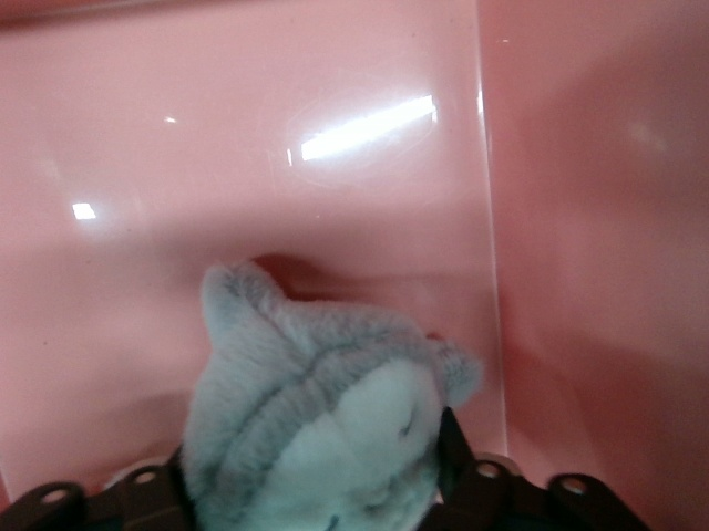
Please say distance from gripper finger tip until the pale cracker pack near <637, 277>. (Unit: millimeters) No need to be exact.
I can't spot any pale cracker pack.
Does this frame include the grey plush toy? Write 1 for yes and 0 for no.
1
